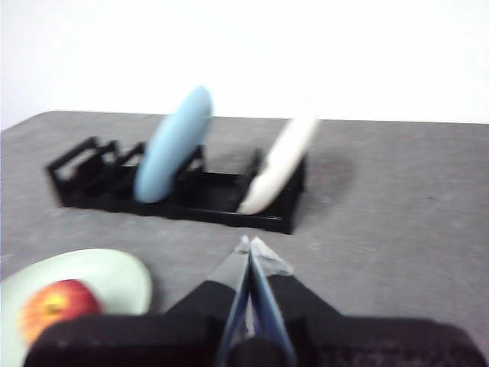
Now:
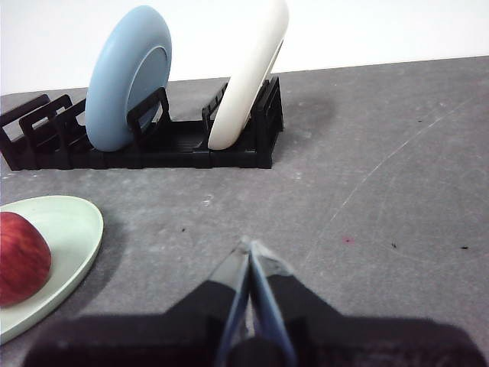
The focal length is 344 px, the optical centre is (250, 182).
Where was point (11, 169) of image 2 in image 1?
[61, 205]
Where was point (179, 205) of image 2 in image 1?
[210, 265]
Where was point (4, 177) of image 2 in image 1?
[56, 213]
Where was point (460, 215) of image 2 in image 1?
[454, 310]
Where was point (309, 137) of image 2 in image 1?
[328, 202]
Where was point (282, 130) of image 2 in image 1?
[302, 191]
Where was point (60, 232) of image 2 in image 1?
[107, 285]
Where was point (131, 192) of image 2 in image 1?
[168, 245]
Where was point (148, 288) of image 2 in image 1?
hidden
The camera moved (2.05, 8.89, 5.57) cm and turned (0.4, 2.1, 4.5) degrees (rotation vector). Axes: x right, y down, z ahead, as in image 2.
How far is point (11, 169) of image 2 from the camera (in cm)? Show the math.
In image 1: (61, 205)
Lens distortion: small
With the camera's turn undone = (61, 205) rotated by (-0.4, -2.1, -4.5) degrees = (47, 224)
Disparity in y = 224 − 169 = 55 px
Pixels from centre = 224 − 182 = 42 px
Depth = (focal length × move down − pixels from centre × move ahead) ÷ disparity = (344 × 8.89 − 42 × 5.57) ÷ 55 = (3058.16 − 233.94) ÷ 55 = 2824.22 ÷ 55 = 51.3 cm
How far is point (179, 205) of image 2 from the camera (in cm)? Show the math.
In image 1: (210, 265)
Lens distortion: small
With the camera's turn undone = (210, 265) rotated by (-0.4, -2.1, -4.5) degrees = (204, 271)
Disparity in y = 271 − 205 = 66 px
Pixels from centre = 271 − 182 = 89 px
Depth = (focal length × move down − pixels from centre × move ahead) ÷ disparity = (344 × 8.89 − 89 × 5.57) ÷ 66 = (3058.16 − 495.73) ÷ 66 = 2562.43 ÷ 66 = 38.8 cm
